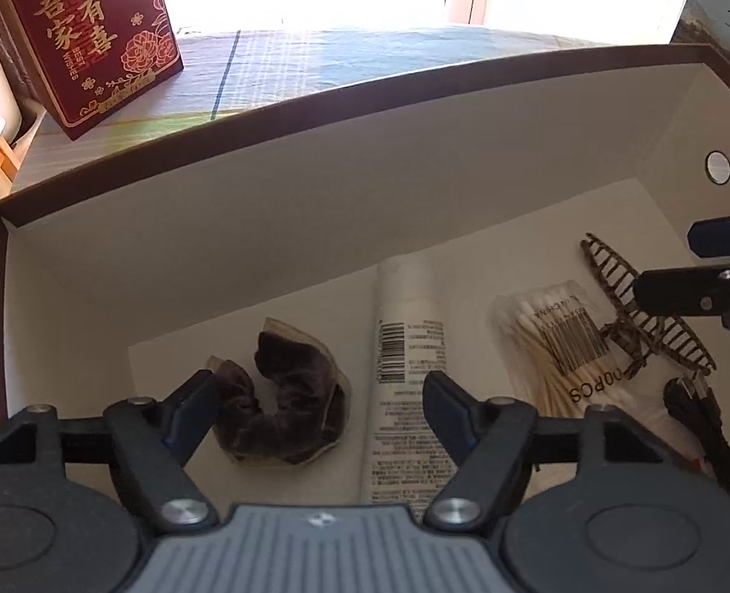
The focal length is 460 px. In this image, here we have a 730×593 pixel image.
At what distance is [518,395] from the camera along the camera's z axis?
0.690 feet

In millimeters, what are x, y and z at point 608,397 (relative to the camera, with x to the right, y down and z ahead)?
(109, 46, 182)

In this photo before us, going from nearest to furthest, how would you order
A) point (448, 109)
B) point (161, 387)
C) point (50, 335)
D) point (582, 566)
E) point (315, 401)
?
1. point (582, 566)
2. point (50, 335)
3. point (448, 109)
4. point (315, 401)
5. point (161, 387)

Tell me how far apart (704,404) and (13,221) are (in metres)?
0.308

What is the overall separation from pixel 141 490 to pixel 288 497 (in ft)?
0.438

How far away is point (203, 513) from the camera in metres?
0.061

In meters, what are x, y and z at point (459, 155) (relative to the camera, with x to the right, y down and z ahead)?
(0.039, -0.056, 0.178)

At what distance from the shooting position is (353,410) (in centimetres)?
20.3

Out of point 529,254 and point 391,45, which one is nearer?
point 529,254

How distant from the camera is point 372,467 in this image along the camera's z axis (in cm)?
18.3

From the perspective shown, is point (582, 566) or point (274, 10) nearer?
point (582, 566)

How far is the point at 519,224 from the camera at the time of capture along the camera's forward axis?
252 mm

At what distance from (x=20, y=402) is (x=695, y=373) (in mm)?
287

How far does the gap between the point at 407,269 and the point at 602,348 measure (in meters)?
0.098

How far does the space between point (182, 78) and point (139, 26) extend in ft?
0.206

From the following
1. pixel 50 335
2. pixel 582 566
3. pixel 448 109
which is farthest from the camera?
pixel 448 109

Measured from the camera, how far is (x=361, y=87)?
135 mm

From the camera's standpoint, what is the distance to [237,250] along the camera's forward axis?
0.575 ft

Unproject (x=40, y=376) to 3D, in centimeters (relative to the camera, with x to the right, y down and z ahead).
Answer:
(-9.6, 2.6, 11.2)

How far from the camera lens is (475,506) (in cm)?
6.5

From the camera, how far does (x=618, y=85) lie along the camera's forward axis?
174 mm

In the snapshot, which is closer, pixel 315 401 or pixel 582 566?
pixel 582 566

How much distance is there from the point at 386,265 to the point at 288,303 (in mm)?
52
